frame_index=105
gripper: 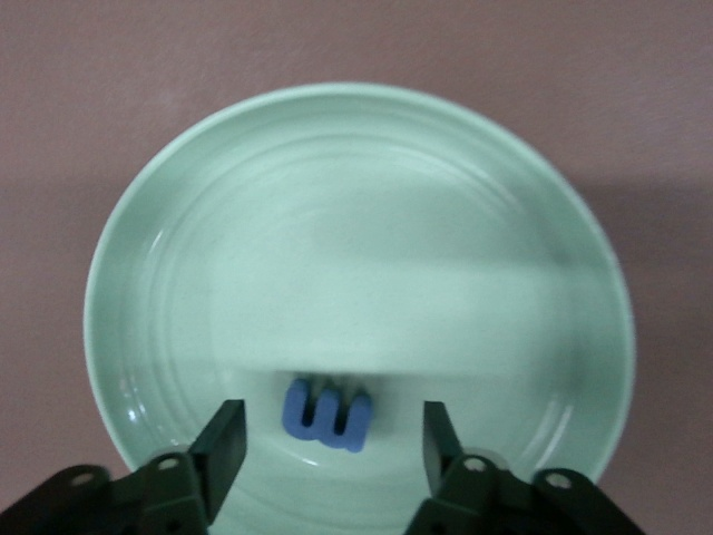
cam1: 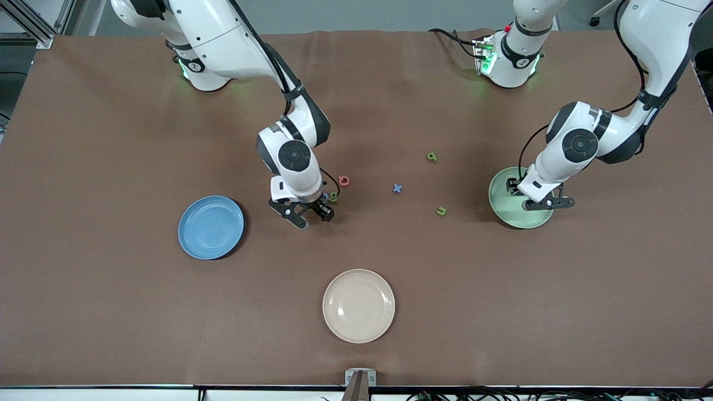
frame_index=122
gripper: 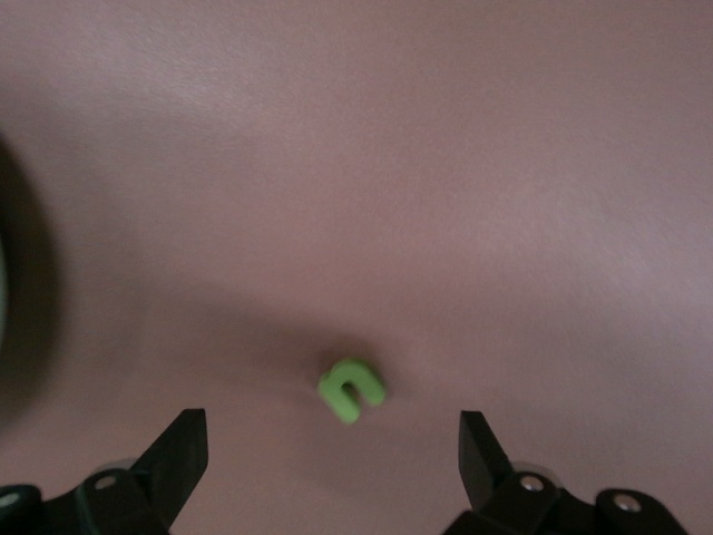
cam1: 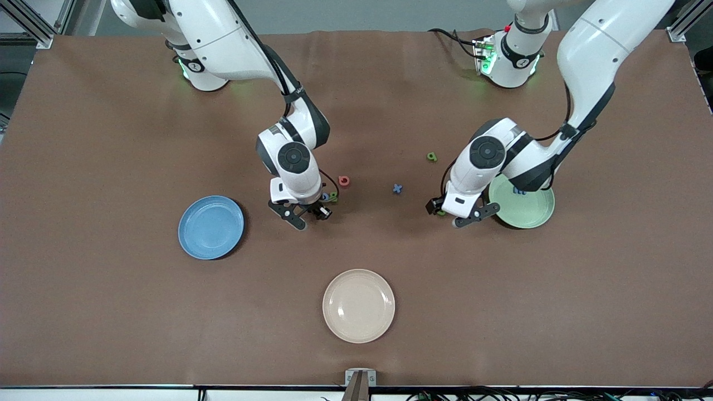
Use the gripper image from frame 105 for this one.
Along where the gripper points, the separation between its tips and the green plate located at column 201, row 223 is 0.011 meters.
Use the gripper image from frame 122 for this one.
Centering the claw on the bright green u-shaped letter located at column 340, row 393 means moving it 0.002 meters right and 0.007 meters up.
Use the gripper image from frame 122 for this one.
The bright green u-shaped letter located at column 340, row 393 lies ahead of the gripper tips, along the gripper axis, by 0.027 meters.
